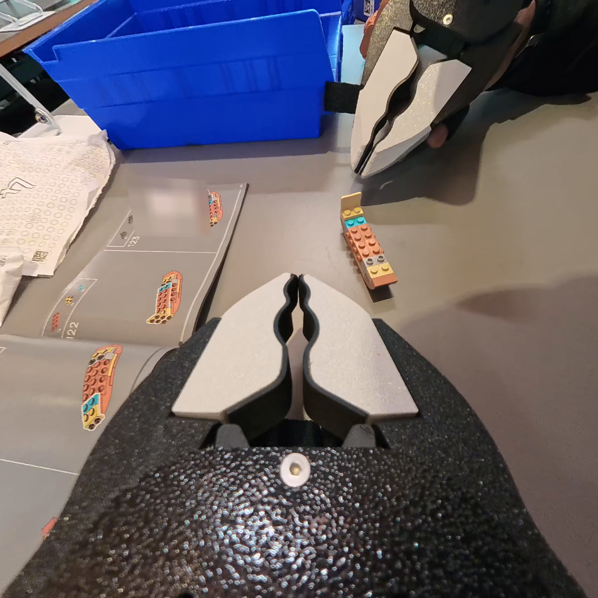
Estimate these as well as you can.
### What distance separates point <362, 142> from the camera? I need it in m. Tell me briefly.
About 0.197 meters.

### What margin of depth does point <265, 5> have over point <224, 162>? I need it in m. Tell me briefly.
0.045 meters behind.

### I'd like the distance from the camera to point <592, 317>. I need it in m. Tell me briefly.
Roughly 0.157 meters.

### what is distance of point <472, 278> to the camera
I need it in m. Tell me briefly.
Roughly 0.180 meters.

